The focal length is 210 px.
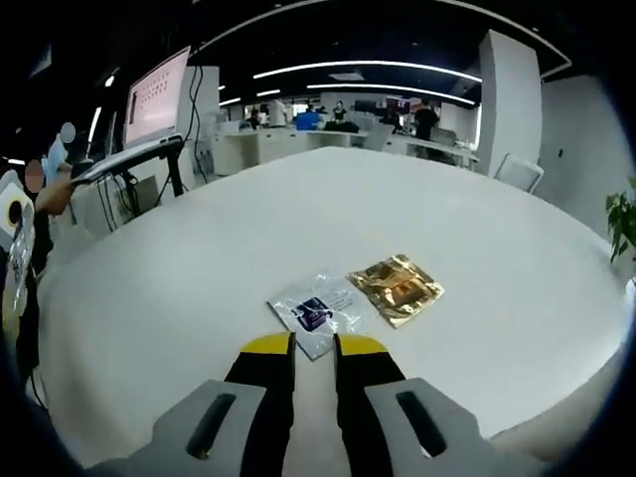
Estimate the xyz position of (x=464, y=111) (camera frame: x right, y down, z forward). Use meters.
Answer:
(2.794, -2.383, 2.629)

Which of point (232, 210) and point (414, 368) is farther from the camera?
point (232, 210)

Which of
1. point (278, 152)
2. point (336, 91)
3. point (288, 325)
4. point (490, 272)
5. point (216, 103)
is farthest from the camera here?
point (336, 91)

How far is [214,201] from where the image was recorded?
34.4cm

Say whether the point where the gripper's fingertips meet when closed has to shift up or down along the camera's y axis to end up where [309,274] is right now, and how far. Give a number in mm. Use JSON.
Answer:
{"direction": "up", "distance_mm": 25}

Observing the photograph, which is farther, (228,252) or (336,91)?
(336,91)

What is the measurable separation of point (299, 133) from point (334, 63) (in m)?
2.743

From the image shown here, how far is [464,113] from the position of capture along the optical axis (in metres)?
2.645

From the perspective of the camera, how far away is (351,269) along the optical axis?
187mm

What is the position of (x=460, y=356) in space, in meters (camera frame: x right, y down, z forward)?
(0.099, 0.080, 0.101)

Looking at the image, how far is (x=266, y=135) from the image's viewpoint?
2538 mm

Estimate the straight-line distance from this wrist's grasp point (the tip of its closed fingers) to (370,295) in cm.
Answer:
4.7

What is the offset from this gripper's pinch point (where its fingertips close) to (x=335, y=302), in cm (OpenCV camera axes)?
(0.4, -0.7, 2.7)

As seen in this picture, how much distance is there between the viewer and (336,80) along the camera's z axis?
3735mm

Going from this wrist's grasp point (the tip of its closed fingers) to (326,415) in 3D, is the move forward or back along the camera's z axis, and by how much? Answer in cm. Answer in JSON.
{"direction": "back", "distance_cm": 4.7}

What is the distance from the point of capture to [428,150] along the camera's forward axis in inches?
89.93

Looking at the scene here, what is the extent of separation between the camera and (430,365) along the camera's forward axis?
0.332 ft

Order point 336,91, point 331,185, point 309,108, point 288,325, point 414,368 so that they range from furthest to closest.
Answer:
point 309,108, point 336,91, point 331,185, point 288,325, point 414,368

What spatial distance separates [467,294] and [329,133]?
235.0 centimetres

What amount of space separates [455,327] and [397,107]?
469.2 cm

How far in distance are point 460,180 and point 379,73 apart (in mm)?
4409

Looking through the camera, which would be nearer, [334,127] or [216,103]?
[334,127]

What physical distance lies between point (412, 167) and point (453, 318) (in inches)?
24.56

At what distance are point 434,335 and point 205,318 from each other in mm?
168

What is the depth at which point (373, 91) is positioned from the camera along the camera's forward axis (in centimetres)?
359.2

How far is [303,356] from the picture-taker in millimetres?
114

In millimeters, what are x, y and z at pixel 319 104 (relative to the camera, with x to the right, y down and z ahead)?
(109, -3108, 4149)
